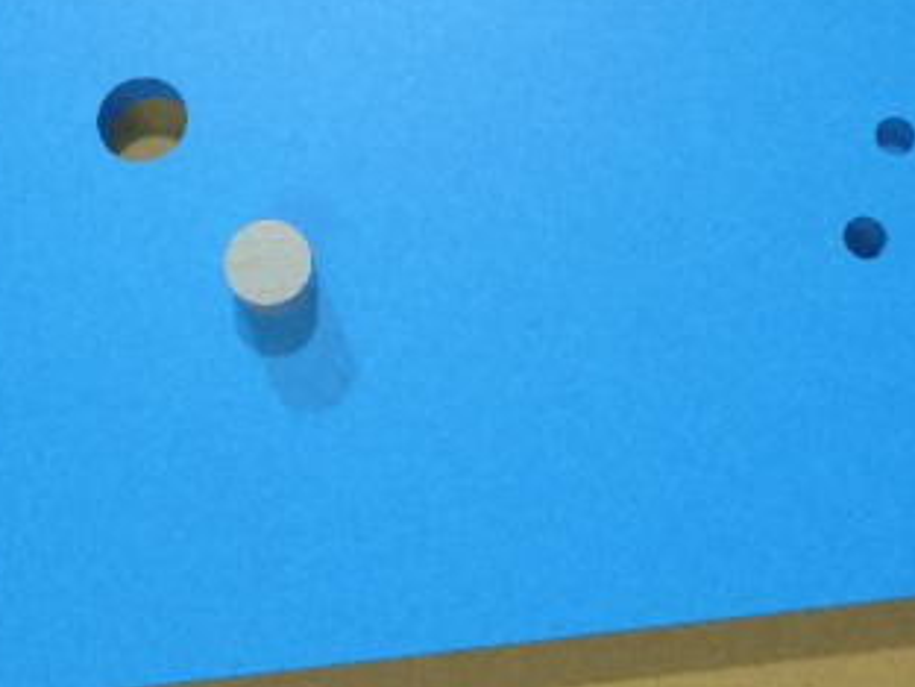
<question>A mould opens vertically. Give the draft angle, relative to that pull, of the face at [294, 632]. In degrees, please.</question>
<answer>90</answer>
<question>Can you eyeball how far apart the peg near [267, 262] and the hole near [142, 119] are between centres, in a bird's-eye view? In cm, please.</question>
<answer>3.8</answer>
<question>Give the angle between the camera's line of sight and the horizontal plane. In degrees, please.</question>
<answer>79</answer>
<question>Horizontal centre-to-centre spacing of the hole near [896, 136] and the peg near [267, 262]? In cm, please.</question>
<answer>11.5</answer>
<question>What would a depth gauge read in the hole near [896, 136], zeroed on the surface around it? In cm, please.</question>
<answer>0.5</answer>
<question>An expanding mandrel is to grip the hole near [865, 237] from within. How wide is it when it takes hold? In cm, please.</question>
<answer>0.8</answer>
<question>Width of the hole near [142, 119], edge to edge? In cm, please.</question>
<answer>1.7</answer>
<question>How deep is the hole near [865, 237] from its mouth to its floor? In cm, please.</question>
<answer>0.8</answer>
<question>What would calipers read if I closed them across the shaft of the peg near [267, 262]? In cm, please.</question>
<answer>1.5</answer>
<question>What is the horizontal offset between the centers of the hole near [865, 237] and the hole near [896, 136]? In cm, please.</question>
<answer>2.0</answer>
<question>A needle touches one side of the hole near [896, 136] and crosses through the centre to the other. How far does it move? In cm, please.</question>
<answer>0.8</answer>
